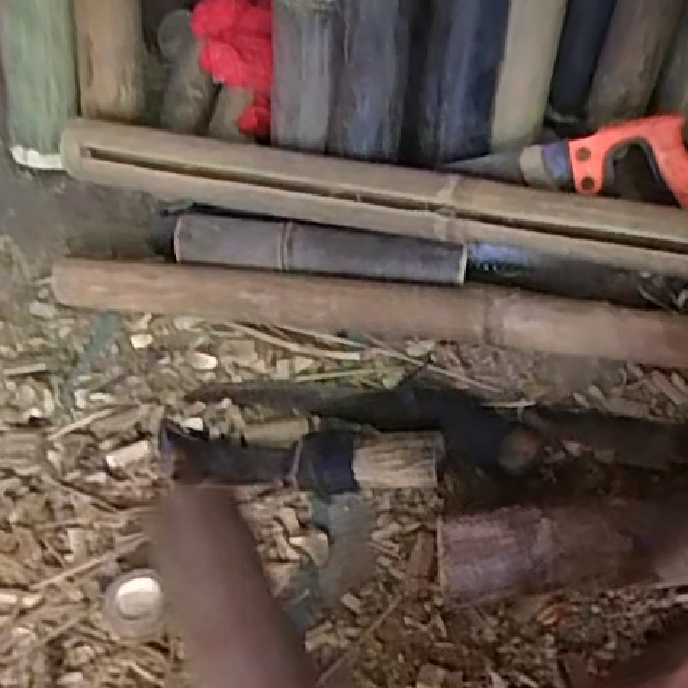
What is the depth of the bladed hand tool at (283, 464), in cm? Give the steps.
Edges: (158, 451), (442, 460)
Physical size across the line of sight: about 22.1 cm
Size in pixels = sqrt((442 - 158)^2 + (460 - 451)^2) = 284 px
Focal length: about 840 px
Distance from the camera = focal length * physical size / size in pixels = 840 * 22.1 / 284 = 65.4 cm
